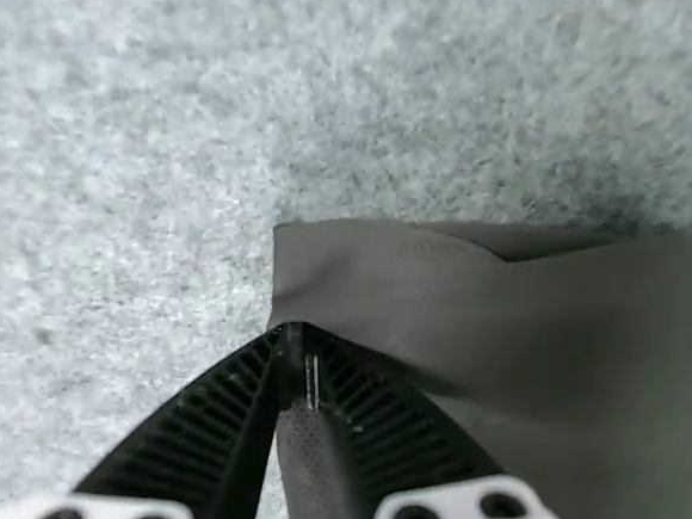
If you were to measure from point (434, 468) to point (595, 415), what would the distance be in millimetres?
67

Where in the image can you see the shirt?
[494,328]

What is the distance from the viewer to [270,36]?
3.86 inches

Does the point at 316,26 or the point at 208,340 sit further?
the point at 208,340

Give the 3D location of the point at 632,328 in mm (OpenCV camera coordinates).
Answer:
(63, 15, 122)

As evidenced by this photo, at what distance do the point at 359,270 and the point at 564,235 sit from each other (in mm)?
43

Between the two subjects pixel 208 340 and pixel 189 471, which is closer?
pixel 189 471

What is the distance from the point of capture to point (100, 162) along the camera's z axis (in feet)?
0.35

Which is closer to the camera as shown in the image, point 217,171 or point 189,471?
point 189,471

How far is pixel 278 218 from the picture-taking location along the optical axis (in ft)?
0.37

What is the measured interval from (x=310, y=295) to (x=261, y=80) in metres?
0.05

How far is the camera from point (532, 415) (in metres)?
0.13

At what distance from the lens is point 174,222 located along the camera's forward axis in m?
0.11

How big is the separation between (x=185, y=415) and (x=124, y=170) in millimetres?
50

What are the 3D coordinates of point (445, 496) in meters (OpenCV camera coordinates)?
(0.014, 0.033, 0.077)

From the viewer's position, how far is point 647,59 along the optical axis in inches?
4.03

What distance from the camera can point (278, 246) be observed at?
0.12 m

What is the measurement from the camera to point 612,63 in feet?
0.34
